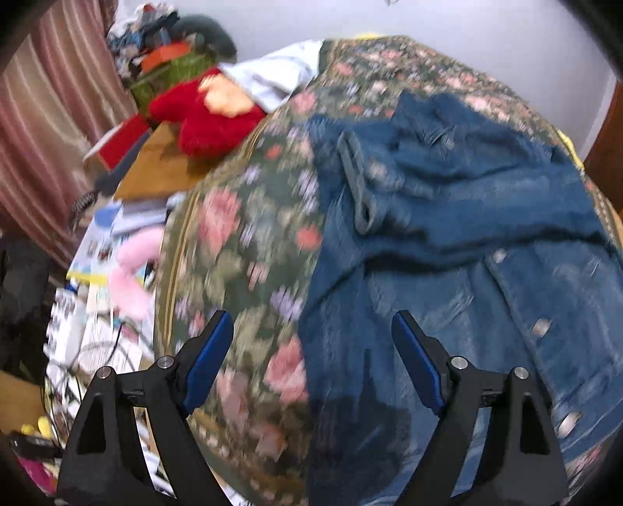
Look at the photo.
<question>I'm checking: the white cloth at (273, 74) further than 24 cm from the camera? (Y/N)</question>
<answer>Y</answer>
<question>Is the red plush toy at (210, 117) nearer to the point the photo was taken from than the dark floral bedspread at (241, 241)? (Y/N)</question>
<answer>N</answer>
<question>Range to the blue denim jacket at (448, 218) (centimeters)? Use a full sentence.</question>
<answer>Measured from the camera, the blue denim jacket at (448, 218) is 22.2 cm away.</answer>
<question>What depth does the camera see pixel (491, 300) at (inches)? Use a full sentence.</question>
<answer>The camera sees pixel (491, 300) at a depth of 7.4 in.</answer>
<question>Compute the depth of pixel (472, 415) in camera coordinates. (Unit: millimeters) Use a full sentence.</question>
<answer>In camera coordinates, pixel (472, 415) has a depth of 43 mm.</answer>
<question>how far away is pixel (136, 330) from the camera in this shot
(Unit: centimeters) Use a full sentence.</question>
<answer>Pixel (136, 330) is at a depth of 33.6 cm.</answer>
